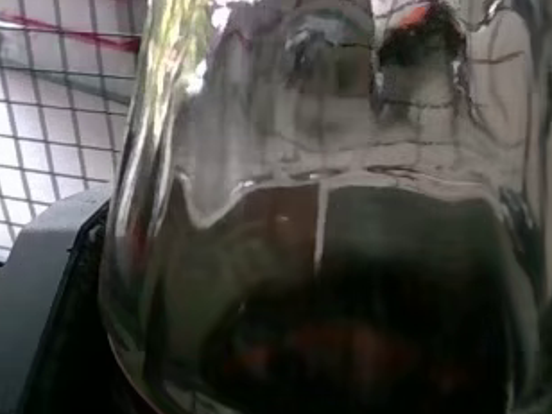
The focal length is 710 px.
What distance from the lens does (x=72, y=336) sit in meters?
0.064

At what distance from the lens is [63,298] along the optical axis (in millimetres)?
65

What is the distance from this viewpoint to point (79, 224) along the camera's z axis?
75mm

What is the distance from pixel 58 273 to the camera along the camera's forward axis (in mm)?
68
